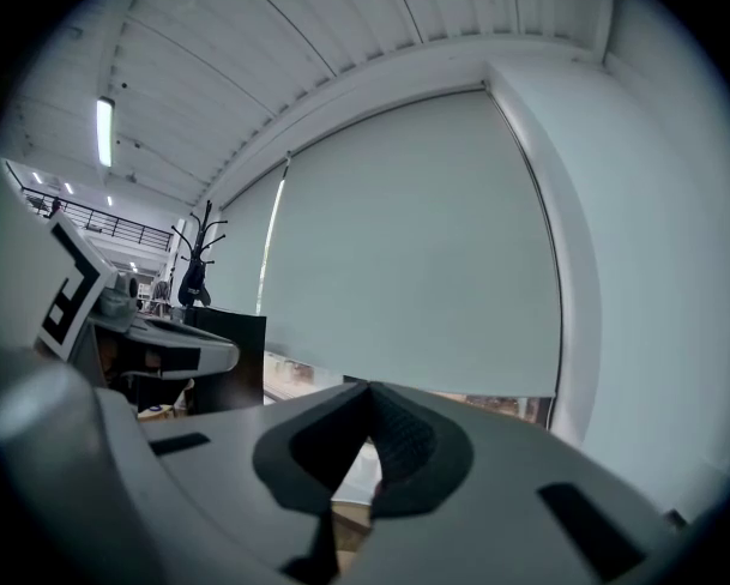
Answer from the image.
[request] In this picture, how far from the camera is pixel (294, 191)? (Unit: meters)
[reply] The depth is 1.272 meters.
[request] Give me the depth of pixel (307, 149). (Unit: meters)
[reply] 1.339 meters.
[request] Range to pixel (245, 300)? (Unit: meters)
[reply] Roughly 1.323 meters from the viewpoint.
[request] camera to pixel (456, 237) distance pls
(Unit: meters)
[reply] Maybe 0.683 meters.
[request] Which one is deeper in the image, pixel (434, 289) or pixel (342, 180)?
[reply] That's pixel (342, 180).
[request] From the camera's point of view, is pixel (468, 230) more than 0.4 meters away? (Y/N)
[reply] Y.
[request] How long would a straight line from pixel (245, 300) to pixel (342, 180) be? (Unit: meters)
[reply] Best guess: 1.168 meters.
